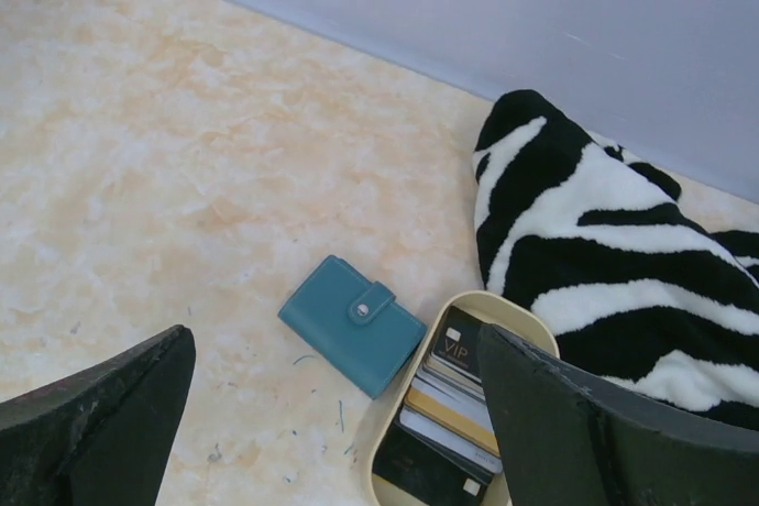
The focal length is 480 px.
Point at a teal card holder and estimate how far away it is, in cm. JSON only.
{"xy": [342, 312], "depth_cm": 39.0}
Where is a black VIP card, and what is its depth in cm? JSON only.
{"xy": [410, 466], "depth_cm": 35.3}
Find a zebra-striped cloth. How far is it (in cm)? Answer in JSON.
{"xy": [672, 305], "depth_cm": 37.9}
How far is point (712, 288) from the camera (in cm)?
36.6
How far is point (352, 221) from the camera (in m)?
0.449
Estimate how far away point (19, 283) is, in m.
0.394
